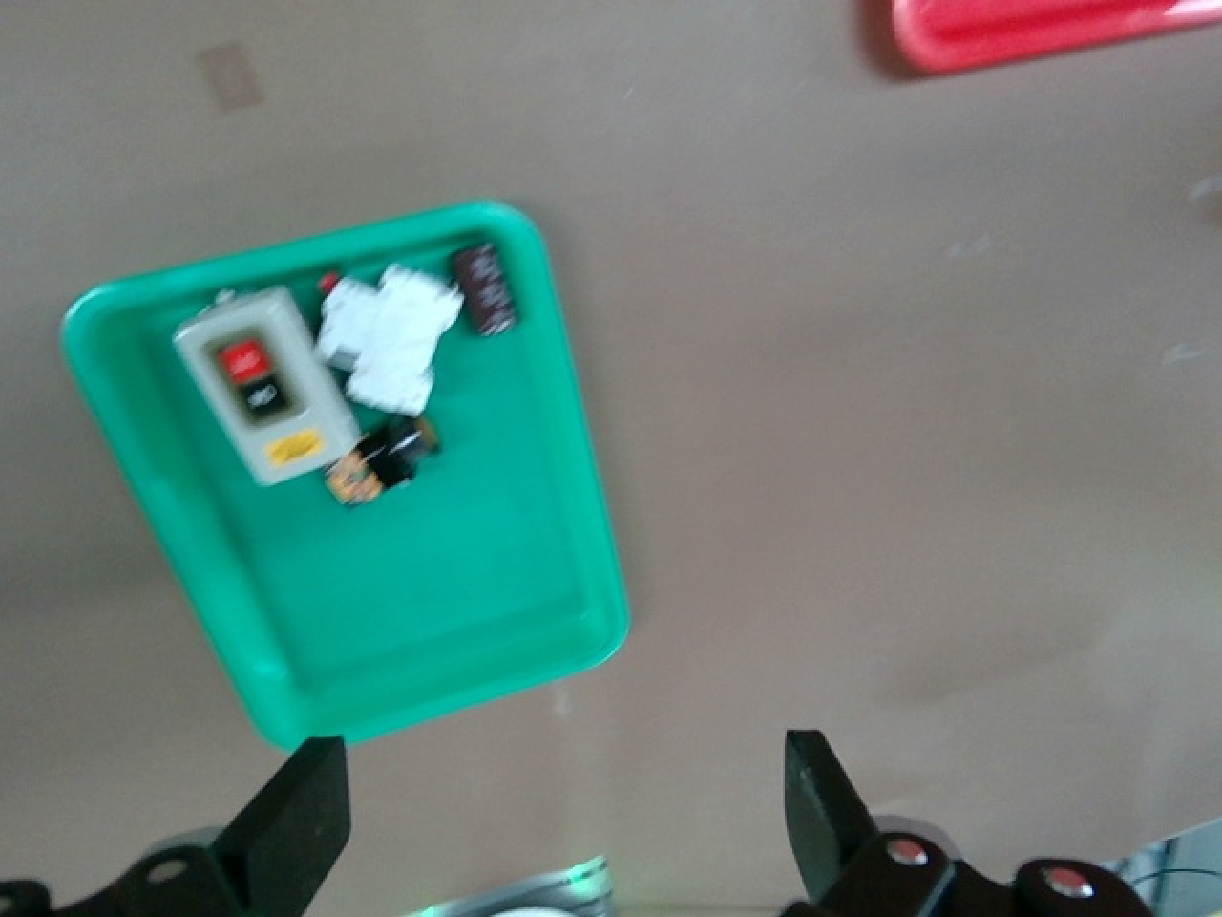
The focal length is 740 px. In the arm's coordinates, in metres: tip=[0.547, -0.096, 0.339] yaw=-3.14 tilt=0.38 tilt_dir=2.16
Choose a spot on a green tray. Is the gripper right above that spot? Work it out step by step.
Green tray: pixel (363, 621)
Spot straight below the gripper: (483, 362)
Error right in the image ≈ -0.099 m
Error up in the image ≈ -0.179 m
Image right, in the arm's axes = (cos(yaw), sin(yaw)) = (cos(-3.14), sin(-3.14)) = (-1.000, -0.002)
Image up, in the arm's axes = (-sin(yaw), cos(yaw)) = (0.002, -1.000)
Move = error right * image right + error up * image up = -0.099 * (-1.000, -0.002) + (-0.179) * (0.002, -1.000) = (0.099, 0.179) m
Target = tip + move = (0.547, -0.096) + (0.099, 0.179) = (0.646, 0.083) m
Length of the move = sqrt(0.099^2 + 0.179^2) = 0.205 m
Lined up (within 0.02 m)? 0.205 >= 0.02, so no
